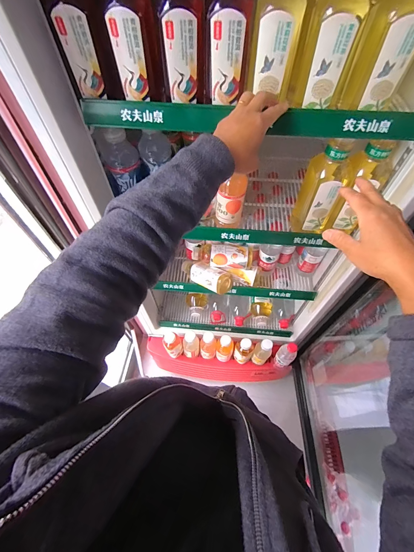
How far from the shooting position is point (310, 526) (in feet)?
0.701

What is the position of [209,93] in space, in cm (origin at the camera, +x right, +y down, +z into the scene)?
(0.4, -27.6, 39.6)

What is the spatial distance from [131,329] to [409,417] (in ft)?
3.614

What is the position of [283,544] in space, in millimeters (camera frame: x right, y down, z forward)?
(52, 183, 179)

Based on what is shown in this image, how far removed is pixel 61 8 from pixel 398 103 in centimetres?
52.4

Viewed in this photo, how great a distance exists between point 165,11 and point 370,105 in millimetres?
308

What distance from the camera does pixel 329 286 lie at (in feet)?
2.536

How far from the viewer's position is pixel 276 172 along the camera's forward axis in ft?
2.530

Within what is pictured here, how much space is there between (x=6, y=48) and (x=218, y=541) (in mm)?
549

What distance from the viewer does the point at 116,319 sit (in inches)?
10.07

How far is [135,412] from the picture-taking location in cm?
22.4

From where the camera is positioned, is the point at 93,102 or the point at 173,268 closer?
the point at 93,102

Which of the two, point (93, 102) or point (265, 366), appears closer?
point (93, 102)

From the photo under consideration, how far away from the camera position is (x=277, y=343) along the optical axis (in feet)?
3.447

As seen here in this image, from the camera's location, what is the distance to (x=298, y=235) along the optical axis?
0.622m

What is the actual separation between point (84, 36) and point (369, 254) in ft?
1.496

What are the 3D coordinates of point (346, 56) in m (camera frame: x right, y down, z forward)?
(0.181, -0.286, 0.342)

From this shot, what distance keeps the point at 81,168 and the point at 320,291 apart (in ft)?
2.401

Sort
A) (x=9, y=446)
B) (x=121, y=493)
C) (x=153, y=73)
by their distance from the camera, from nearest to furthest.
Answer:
(x=9, y=446)
(x=121, y=493)
(x=153, y=73)

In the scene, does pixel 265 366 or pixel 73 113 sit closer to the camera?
pixel 73 113

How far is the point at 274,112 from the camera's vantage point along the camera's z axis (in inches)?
14.14

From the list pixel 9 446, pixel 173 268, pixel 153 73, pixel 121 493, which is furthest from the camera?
pixel 173 268

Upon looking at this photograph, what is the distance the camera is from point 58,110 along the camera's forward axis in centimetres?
39.1
